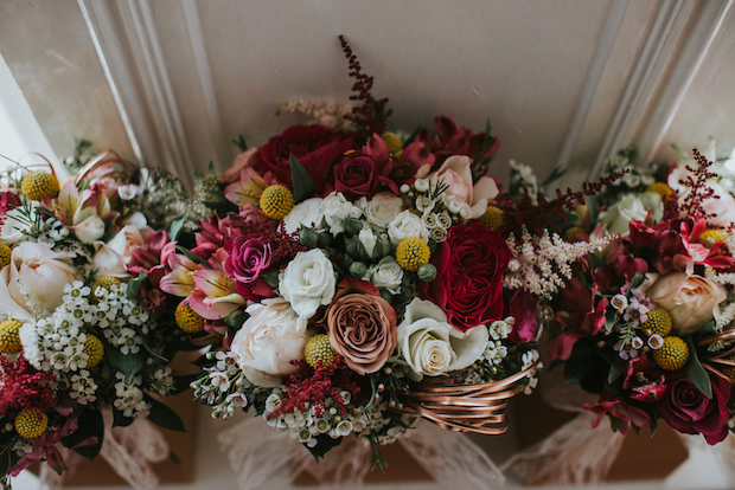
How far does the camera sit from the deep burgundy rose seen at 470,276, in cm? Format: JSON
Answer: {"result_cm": 37.7}
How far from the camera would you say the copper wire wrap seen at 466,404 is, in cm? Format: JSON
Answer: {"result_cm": 36.1}
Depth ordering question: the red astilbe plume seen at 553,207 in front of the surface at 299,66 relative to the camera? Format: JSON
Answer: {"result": true}
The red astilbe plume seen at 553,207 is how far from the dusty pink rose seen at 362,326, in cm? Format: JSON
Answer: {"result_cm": 17.4}
